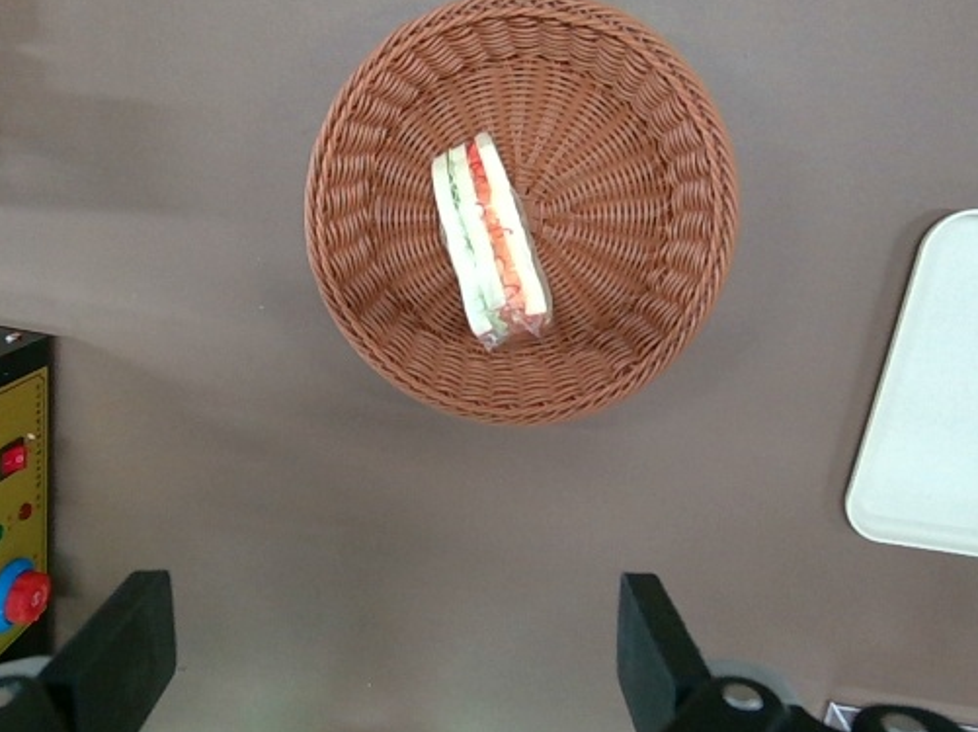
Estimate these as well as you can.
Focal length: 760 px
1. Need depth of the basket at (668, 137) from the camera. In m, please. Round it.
0.52 m
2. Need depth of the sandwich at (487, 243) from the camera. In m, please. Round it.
0.48 m
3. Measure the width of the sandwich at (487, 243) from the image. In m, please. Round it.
0.05 m
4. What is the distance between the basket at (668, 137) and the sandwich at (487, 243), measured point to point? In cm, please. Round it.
16 cm
